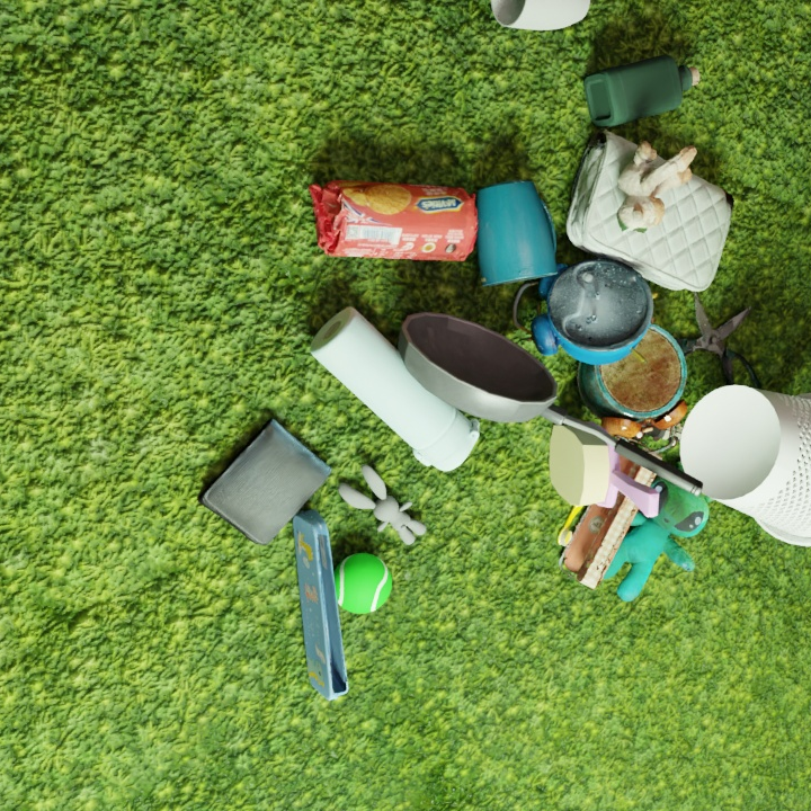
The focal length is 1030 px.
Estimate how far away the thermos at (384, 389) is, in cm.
110.6
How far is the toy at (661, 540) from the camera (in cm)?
129.7
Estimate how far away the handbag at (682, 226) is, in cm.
119.8
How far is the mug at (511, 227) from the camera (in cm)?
113.1
